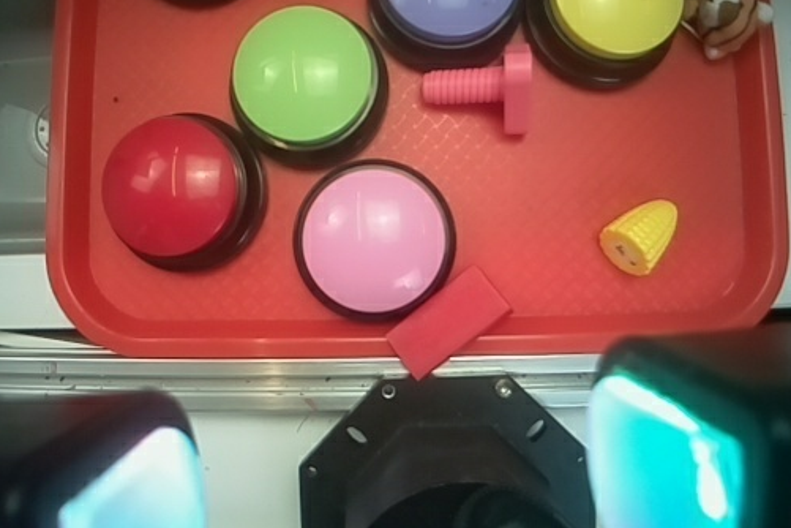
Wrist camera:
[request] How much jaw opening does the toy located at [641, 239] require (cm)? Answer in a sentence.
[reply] Edge to edge, the toy located at [641, 239] spans 3.0 cm.
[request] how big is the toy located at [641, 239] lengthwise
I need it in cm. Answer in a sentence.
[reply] In the real world, the longest dimension of the toy located at [641, 239] is about 4.6 cm.
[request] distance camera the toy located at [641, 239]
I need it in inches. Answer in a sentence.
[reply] From the lens, the toy located at [641, 239] is about 10.5 in away.
